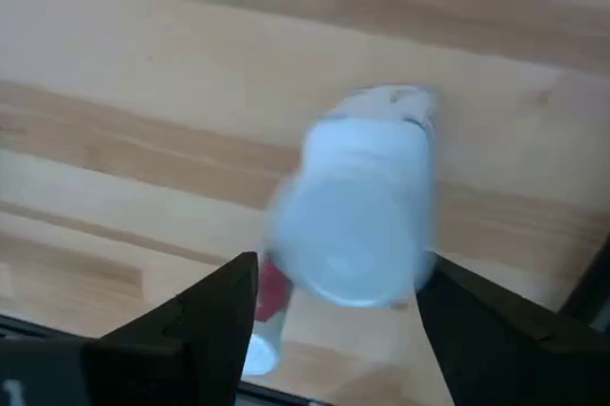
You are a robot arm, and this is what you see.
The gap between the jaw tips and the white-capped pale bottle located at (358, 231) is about 2.2 centimetres.
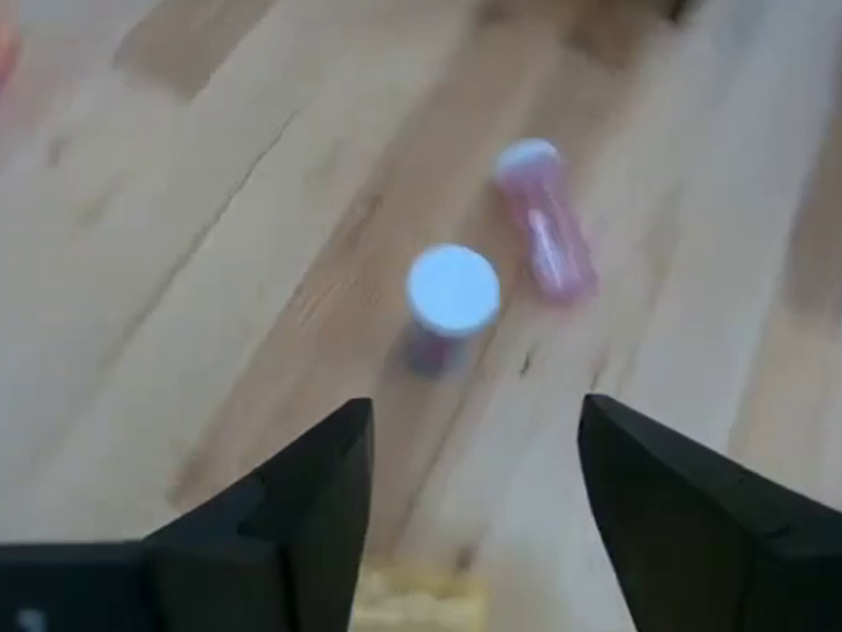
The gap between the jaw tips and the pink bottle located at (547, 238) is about 14.3 centimetres.
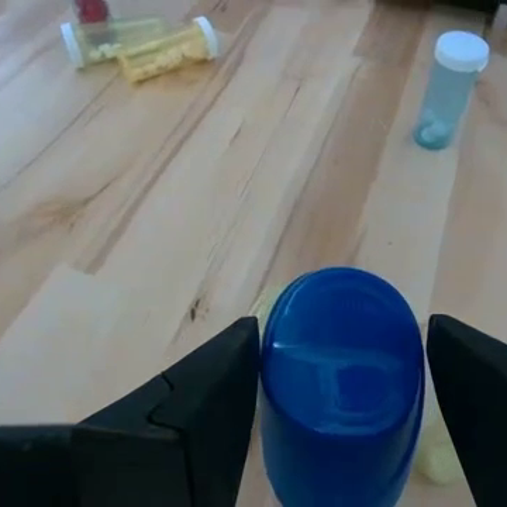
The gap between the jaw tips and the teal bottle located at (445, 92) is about 18.7 centimetres.
